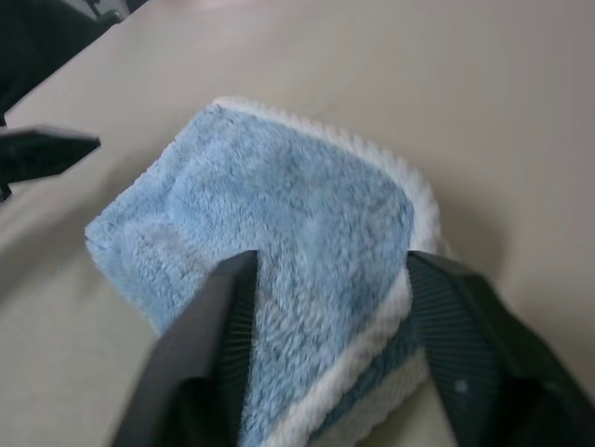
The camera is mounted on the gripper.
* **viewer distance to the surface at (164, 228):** 0.178m
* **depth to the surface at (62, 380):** 0.174m
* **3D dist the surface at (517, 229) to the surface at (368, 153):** 0.058m
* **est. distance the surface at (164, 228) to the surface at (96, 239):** 0.048m
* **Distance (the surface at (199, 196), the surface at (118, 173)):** 0.121m
